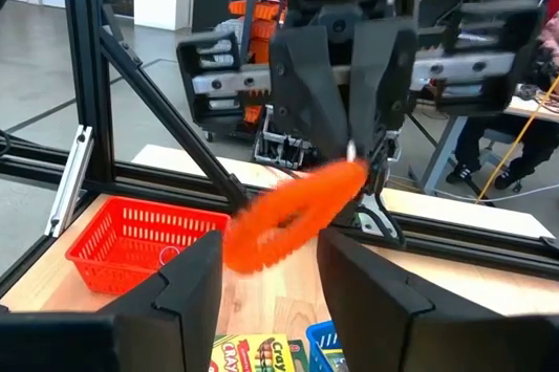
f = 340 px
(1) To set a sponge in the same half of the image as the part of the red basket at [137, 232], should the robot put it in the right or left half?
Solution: left
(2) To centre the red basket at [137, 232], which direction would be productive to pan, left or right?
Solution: left
